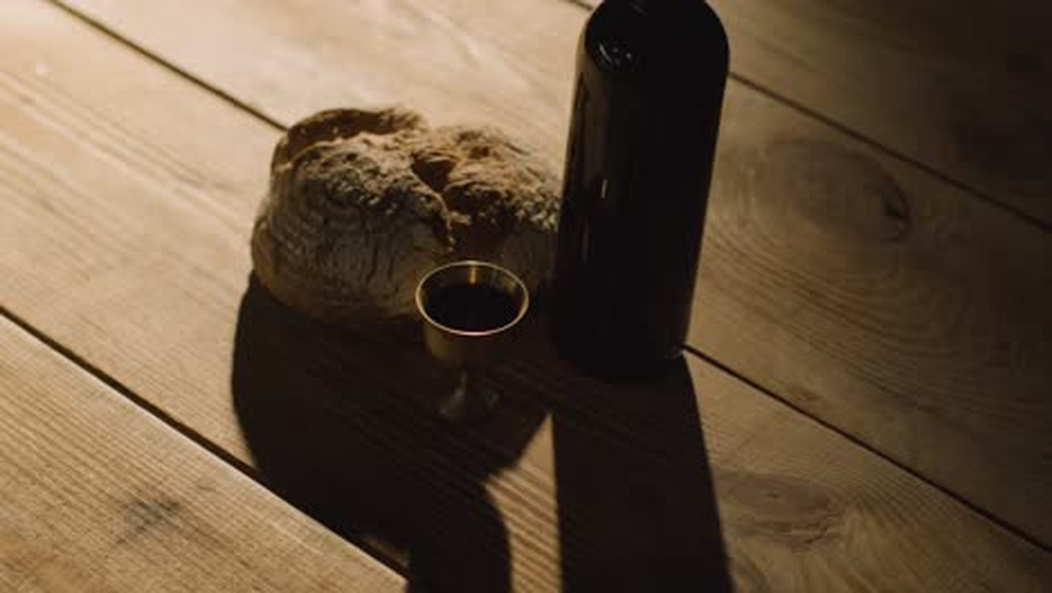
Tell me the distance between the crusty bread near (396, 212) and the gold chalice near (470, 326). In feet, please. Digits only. 0.3
